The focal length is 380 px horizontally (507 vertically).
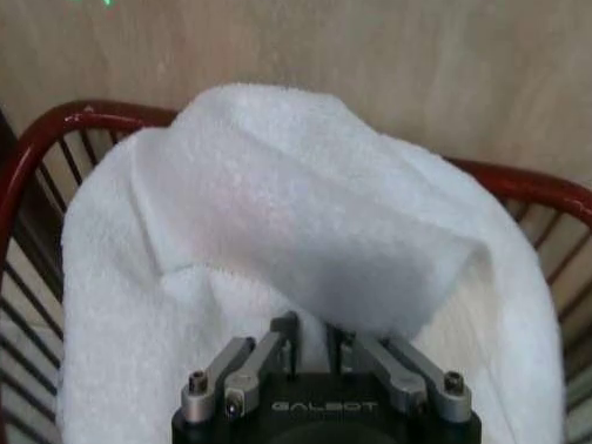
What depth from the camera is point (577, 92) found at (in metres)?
0.222

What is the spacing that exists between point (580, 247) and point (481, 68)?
156mm

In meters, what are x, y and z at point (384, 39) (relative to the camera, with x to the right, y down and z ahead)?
(0.051, -0.079, 0.216)

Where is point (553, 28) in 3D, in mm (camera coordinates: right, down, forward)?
(138, -78, 201)

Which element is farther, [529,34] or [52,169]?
[52,169]

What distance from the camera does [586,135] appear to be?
24.1 cm

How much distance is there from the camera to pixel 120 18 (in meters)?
0.228

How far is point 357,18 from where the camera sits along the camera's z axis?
0.211 meters

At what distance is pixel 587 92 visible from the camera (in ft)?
0.727

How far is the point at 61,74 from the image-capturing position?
262 millimetres

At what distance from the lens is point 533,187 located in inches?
10.09

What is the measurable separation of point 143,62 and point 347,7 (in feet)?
0.443

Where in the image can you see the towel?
[289,221]

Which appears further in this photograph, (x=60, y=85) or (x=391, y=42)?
(x=60, y=85)

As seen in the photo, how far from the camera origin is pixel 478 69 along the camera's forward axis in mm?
221

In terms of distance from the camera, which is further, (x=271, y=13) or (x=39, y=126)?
(x=39, y=126)

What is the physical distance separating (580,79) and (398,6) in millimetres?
112

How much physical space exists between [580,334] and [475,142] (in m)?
0.176
